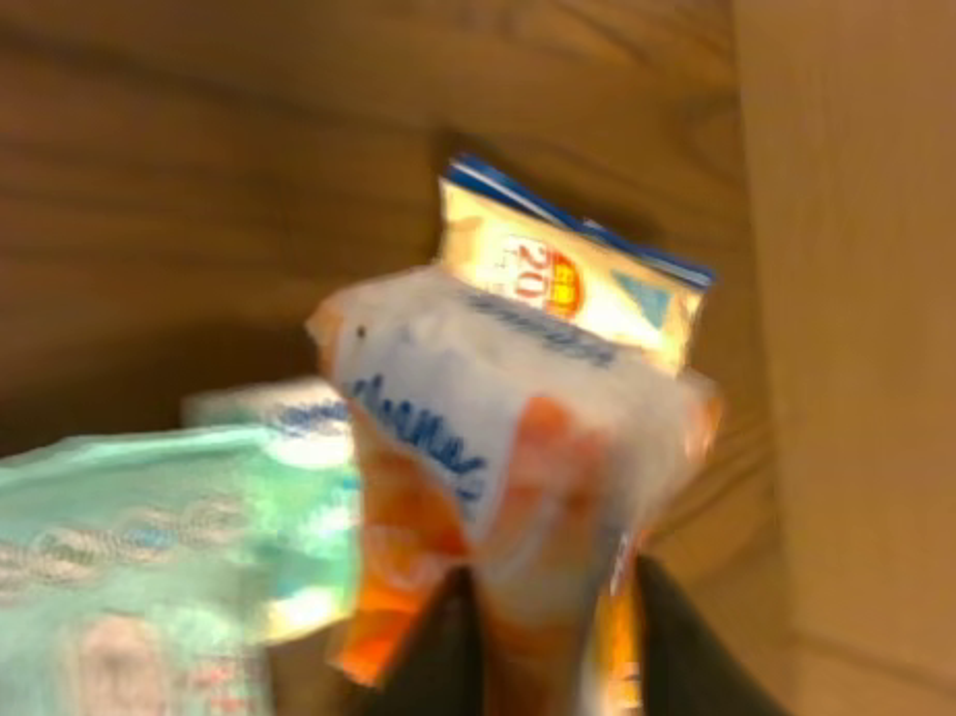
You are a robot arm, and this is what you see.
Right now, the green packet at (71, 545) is 0.129 m from the gripper tips.
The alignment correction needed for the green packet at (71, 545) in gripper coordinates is 0.112 m left and 0.034 m down.
